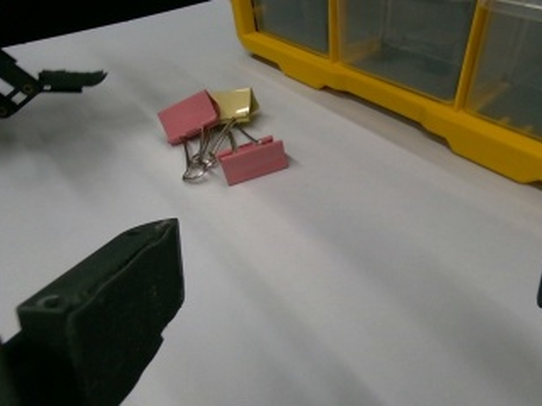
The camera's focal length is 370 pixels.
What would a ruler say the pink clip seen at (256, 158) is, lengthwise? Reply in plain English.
Physically, the pink clip seen at (256, 158) is about 0.041 metres in length.
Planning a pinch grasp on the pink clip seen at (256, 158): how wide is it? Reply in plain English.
To grasp the pink clip seen at (256, 158), the gripper must open about 0.022 metres.
